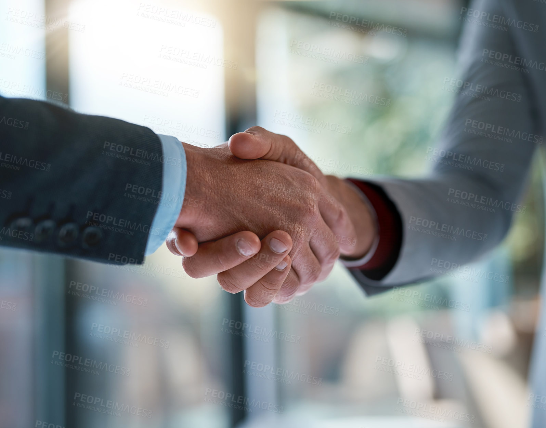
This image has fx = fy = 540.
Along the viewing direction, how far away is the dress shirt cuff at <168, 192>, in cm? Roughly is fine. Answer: 37 cm
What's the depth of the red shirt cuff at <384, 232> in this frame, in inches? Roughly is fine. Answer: 21 in
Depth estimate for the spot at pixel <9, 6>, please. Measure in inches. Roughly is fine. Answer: 24 in
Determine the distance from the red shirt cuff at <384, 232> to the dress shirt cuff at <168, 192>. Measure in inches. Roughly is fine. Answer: 10 in
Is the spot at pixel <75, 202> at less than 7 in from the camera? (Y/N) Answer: N
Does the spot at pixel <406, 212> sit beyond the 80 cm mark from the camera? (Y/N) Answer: N
